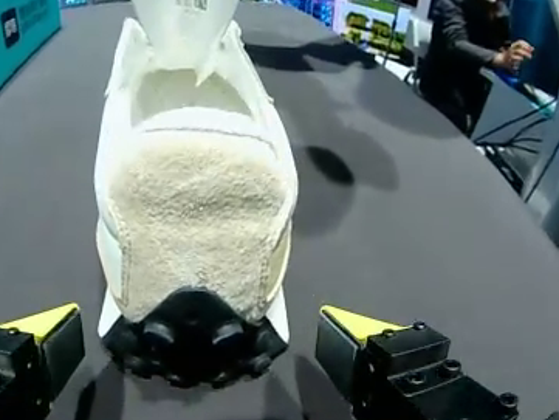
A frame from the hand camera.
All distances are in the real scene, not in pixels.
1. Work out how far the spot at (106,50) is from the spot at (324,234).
42.5 centimeters.
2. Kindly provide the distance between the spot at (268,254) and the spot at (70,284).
13.1 centimeters.
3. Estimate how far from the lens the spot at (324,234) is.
21.6 centimeters.
